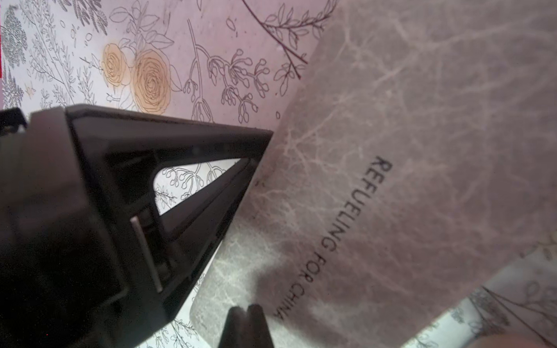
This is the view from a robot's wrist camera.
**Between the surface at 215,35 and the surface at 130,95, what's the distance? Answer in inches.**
3.1 in.

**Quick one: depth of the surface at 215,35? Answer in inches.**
5.2 in.

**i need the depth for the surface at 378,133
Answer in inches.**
2.9 in.

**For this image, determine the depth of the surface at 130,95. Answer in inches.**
6.6 in.

